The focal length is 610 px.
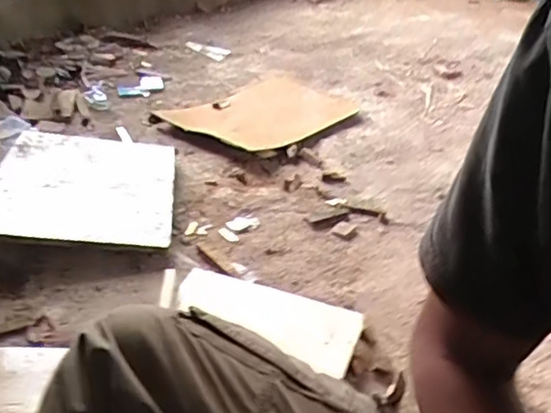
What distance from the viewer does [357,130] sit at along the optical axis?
181.8 centimetres

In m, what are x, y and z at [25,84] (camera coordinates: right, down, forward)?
(-0.754, -0.367, 1.819)

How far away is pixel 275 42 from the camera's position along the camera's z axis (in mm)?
2490

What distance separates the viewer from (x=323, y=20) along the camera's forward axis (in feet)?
9.355

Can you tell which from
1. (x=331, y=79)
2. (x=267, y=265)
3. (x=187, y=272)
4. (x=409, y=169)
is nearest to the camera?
(x=187, y=272)

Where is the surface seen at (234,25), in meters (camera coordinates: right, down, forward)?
(-0.176, -0.769, 2.573)

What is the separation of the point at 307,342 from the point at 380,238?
409 mm

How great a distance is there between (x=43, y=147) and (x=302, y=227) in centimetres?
64.9

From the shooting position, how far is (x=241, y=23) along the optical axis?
2.632m

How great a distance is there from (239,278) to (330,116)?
2.889 feet

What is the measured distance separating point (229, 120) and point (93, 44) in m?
0.753

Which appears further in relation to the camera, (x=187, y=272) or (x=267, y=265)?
(x=267, y=265)

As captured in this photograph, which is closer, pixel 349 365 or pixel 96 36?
pixel 349 365

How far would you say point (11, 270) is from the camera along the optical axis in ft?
3.615

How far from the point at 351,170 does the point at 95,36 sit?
118.0cm

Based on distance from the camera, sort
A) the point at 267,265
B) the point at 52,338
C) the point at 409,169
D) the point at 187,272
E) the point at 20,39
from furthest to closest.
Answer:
the point at 20,39, the point at 409,169, the point at 267,265, the point at 187,272, the point at 52,338

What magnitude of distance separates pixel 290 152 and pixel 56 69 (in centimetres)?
87.7

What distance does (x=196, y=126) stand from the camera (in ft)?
5.881

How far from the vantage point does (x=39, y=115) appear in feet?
5.718

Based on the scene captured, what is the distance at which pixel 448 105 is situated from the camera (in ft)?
6.810

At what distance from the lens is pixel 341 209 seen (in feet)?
4.762

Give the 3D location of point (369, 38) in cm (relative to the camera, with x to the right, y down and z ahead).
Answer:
(42.0, -75.4, 271.0)

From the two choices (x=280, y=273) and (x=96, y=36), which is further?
(x=96, y=36)
